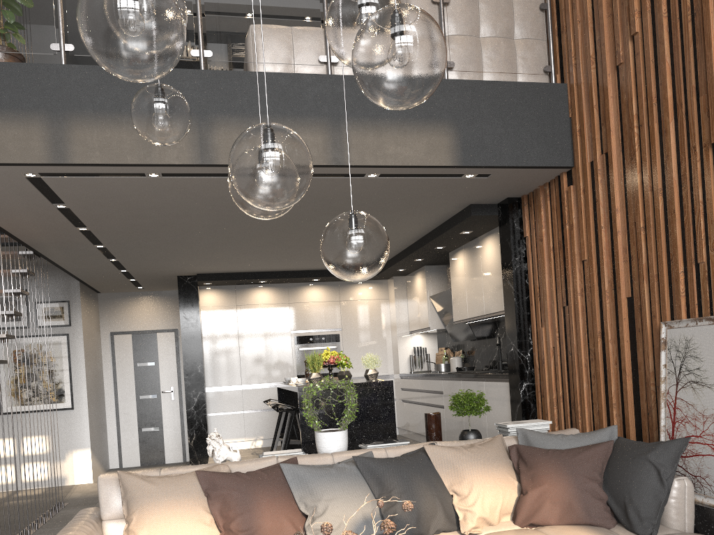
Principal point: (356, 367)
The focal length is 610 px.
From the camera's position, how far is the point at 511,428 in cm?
409

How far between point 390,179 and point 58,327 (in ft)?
18.0

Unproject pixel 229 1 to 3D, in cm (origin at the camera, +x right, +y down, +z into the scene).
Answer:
(-83, -238, 397)

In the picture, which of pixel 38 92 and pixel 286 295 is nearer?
pixel 38 92

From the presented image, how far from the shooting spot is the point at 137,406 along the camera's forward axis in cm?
924

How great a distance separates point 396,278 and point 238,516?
20.1 ft

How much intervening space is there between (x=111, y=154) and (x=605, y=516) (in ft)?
11.6

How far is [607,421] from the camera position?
4.24m

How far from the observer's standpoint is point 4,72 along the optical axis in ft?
11.8

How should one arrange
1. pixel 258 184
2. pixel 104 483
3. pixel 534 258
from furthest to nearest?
pixel 534 258 > pixel 104 483 > pixel 258 184

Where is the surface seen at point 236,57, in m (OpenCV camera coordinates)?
(-0.79, -2.02, 3.98)

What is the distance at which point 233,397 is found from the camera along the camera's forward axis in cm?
851

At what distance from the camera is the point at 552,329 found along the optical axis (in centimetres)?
484

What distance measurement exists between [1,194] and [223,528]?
2880 mm

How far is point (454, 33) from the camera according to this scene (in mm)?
4305

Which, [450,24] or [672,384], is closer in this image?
[672,384]

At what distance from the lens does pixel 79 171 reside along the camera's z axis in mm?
3833

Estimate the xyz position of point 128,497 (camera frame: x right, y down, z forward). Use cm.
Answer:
(-117, 67, 313)

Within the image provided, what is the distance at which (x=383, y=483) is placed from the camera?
329cm

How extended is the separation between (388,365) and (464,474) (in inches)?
222

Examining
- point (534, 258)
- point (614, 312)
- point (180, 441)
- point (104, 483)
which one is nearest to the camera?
point (104, 483)

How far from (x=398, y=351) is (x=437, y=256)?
6.14 feet

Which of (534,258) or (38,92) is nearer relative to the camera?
(38,92)
